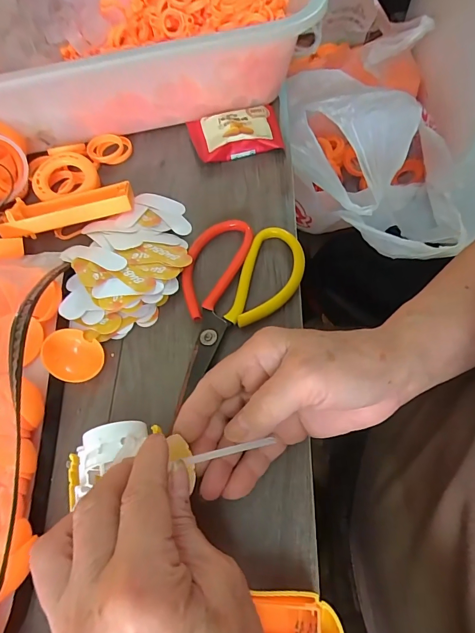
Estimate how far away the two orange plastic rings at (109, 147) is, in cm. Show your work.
Opposite edges: (86, 149), (132, 149)
Real size ≈ 4.6 cm
Size in the image = 132 - 86 = 46 px
Focal length ≈ 380 px
Distance = focal length · real size / size in the image = 380 · 4.6 / 46 = 38.0 cm
